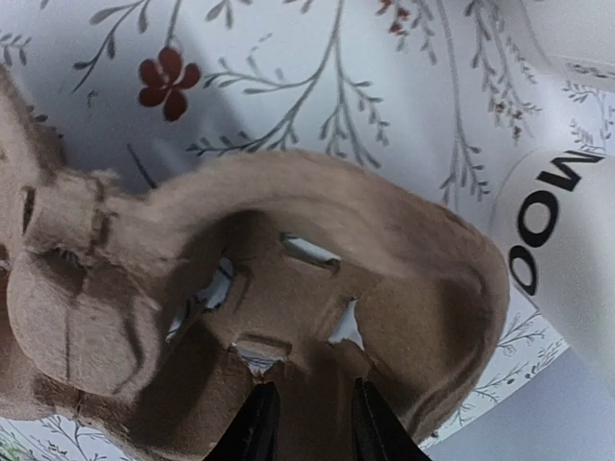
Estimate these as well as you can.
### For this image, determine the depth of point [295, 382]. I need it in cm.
10.7 cm.

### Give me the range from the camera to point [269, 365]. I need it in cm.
Depth: 11.3 cm.

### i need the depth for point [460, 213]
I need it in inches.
Depth: 4.4 in.

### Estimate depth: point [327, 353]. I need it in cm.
11.4 cm or so.

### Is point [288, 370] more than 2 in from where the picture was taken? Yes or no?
Yes

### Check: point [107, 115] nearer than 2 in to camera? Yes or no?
No

